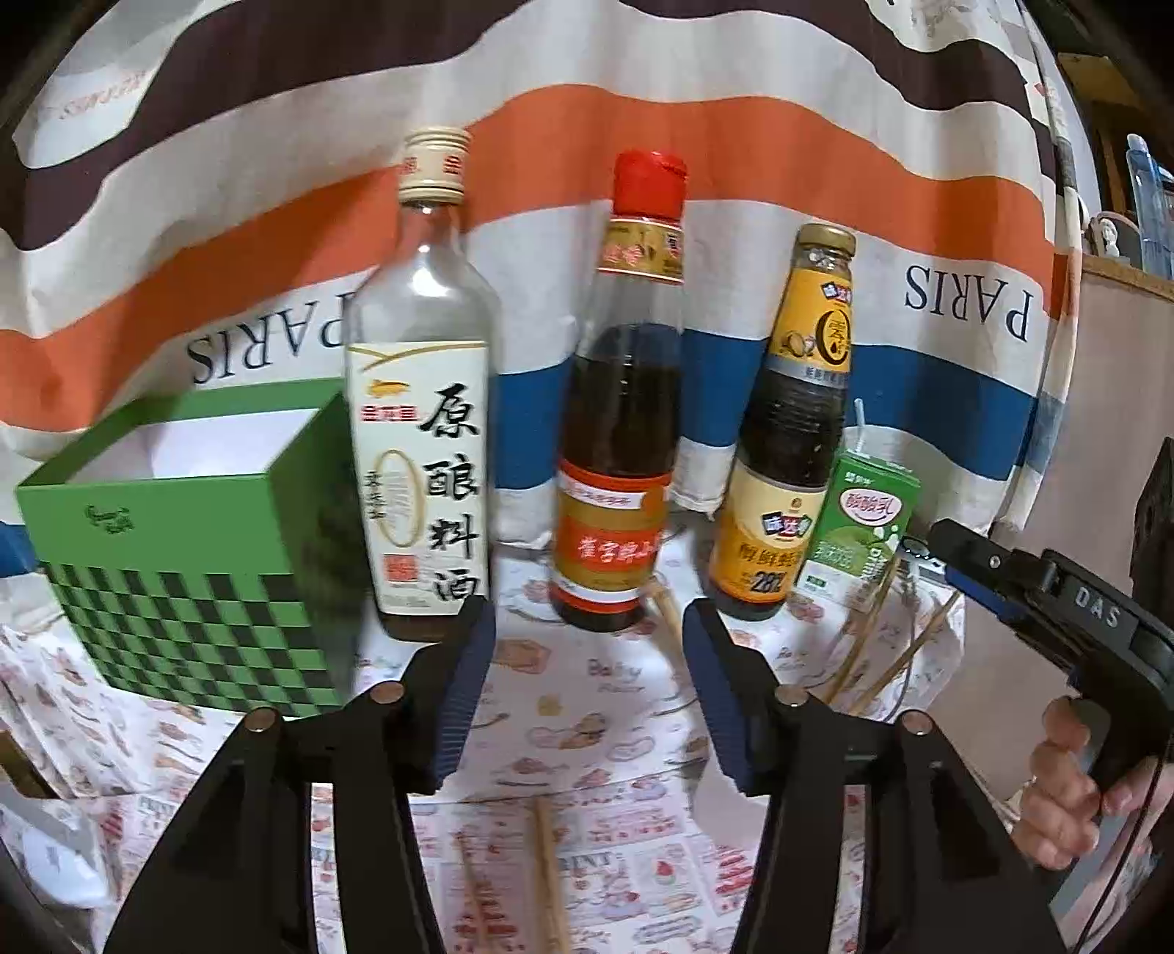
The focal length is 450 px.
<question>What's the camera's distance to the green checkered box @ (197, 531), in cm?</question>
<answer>11.7 cm</answer>
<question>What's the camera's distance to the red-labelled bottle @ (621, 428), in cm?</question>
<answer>21.1 cm</answer>
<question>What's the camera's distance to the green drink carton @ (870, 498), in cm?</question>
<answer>26.7 cm</answer>
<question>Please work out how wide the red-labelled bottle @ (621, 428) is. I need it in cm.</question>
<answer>5.4 cm</answer>
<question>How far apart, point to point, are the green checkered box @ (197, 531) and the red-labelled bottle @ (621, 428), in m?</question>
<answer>0.187 m</answer>
